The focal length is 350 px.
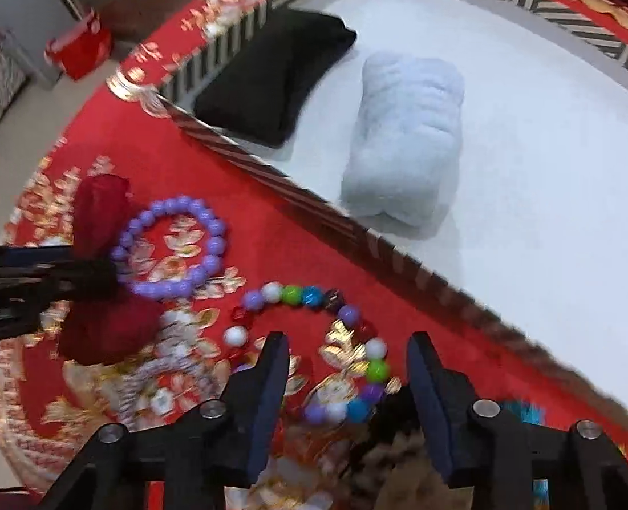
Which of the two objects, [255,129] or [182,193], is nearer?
[255,129]

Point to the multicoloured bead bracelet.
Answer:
(315, 350)

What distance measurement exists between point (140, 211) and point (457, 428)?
0.638 ft

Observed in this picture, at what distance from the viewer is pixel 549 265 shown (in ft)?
0.451

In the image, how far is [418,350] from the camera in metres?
0.101

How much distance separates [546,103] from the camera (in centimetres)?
16.6

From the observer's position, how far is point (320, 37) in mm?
181

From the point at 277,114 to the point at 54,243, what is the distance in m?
0.182

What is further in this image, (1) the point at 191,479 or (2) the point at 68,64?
(2) the point at 68,64

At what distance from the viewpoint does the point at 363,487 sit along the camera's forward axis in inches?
4.23

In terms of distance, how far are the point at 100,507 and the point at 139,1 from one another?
184.7 centimetres

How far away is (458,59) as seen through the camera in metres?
0.187

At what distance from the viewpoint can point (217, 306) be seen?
0.163 metres

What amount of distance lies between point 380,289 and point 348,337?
25mm

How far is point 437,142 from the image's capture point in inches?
5.00

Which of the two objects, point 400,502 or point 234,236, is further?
point 234,236

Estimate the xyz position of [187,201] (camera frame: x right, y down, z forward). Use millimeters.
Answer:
(-67, -28, 177)

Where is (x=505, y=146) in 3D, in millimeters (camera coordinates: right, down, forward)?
(101, -58, 161)
